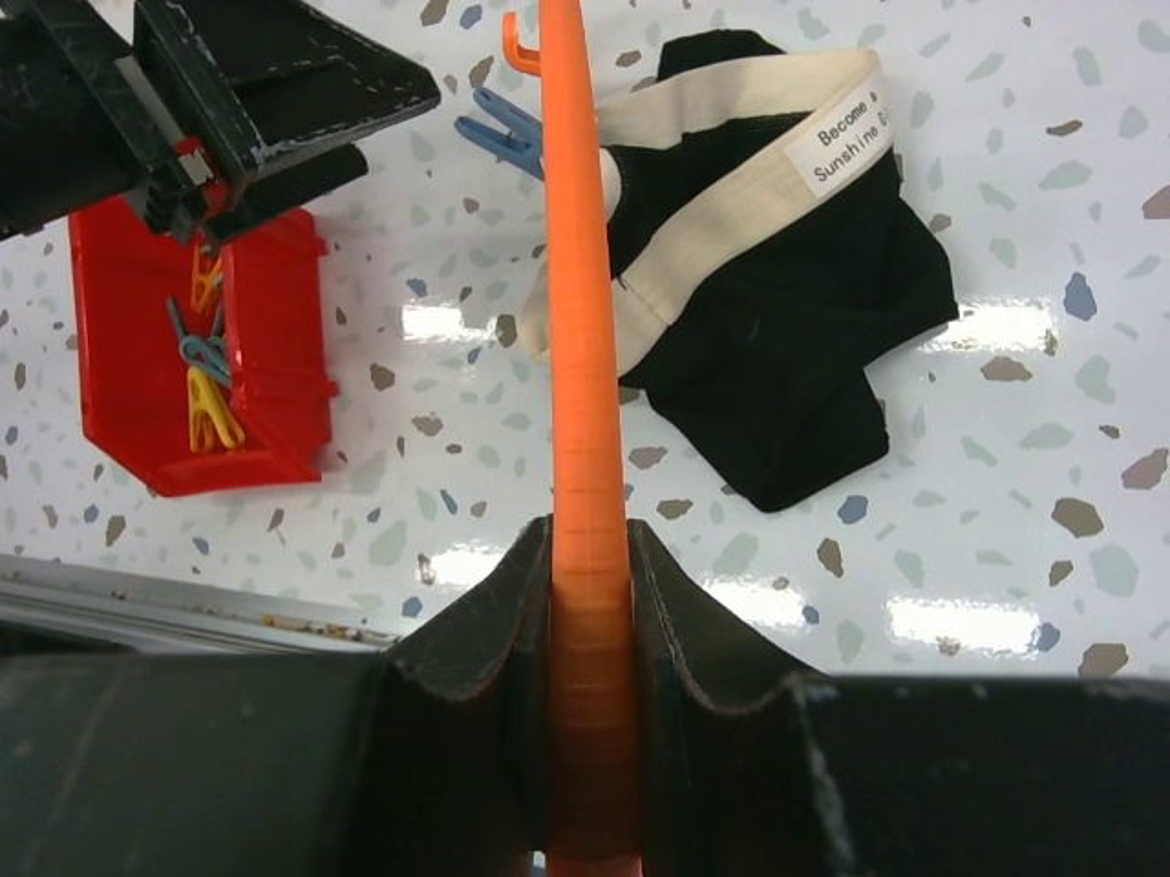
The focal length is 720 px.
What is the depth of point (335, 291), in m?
0.448
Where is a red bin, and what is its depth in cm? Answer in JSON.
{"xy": [128, 269], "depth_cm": 43.4}
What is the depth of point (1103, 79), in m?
0.321
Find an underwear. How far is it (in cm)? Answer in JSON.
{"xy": [774, 265], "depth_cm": 34.6}
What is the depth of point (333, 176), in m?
0.334
